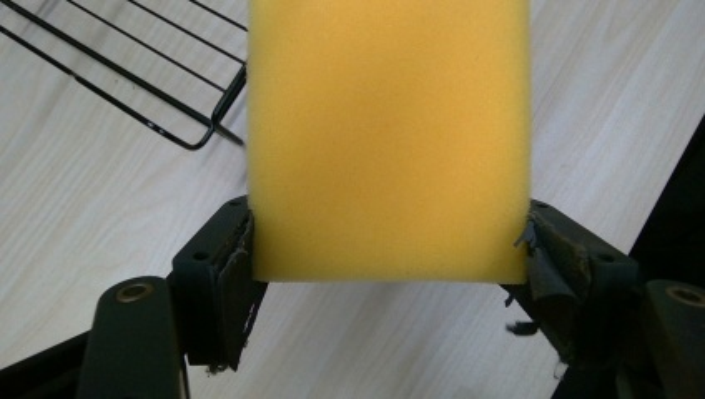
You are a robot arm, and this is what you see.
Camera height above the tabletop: 205 millimeters
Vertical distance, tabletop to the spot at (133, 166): 0 millimeters
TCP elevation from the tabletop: 92 millimeters
